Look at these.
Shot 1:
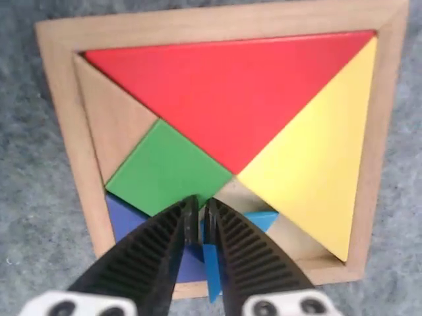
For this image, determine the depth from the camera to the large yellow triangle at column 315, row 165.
Maybe 0.130 m.
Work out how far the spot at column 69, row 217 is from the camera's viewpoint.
It's about 0.130 m away.
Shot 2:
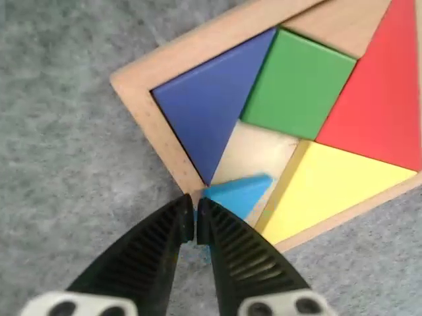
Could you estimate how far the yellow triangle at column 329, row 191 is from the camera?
It's 0.154 m away.
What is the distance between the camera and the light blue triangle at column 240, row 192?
0.141 m or so.
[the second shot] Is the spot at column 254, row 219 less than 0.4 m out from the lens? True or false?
true
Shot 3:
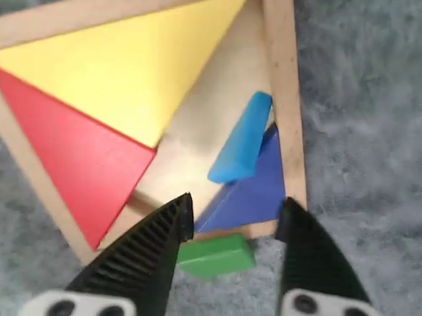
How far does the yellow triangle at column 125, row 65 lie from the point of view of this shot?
Roughly 0.126 m.
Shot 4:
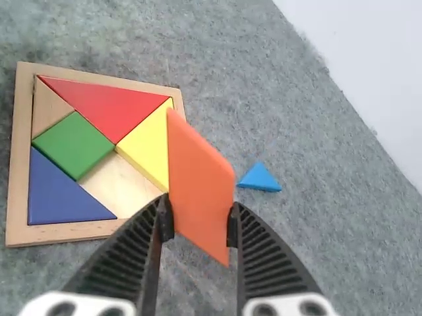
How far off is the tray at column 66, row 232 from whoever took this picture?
0.180 m.
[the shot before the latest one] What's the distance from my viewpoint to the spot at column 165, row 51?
The spot at column 165, row 51 sits about 0.123 m away.
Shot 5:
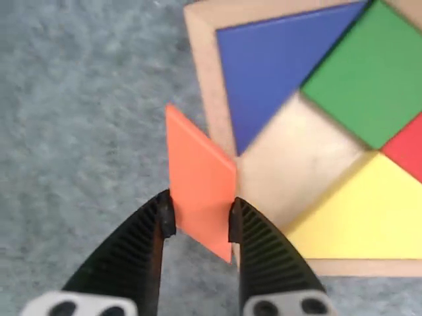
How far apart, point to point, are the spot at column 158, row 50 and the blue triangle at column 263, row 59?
Roughly 0.044 m in a straight line.
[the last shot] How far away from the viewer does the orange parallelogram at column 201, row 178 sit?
0.124 m from the camera.
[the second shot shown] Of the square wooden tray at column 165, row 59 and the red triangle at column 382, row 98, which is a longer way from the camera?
The red triangle is farther.
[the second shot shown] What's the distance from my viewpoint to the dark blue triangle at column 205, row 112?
It's roughly 0.118 m from the lens.
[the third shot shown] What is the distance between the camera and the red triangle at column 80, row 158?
It's about 0.143 m away.
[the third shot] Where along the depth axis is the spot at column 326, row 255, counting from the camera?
The spot at column 326, row 255 sits about 0.094 m away.
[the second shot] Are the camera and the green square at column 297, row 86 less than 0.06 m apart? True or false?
false
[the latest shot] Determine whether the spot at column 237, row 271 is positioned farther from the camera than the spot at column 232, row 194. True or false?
true
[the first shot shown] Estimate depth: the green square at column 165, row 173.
Approximately 0.125 m.
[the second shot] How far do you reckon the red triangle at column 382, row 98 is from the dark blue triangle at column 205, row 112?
The distance is about 0.082 m.
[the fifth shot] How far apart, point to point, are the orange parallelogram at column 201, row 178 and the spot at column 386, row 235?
approx 0.089 m
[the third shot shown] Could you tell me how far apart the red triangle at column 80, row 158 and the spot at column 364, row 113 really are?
Straight line: 0.133 m.
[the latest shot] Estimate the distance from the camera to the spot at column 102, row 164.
The spot at column 102, row 164 sits about 0.152 m away.
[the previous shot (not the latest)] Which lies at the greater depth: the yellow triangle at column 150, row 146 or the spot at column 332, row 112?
It would be the spot at column 332, row 112.
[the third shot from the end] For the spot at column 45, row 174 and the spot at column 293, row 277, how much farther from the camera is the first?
The gap is 0.062 m.
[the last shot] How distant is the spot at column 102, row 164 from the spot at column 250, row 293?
The distance is about 0.104 m.
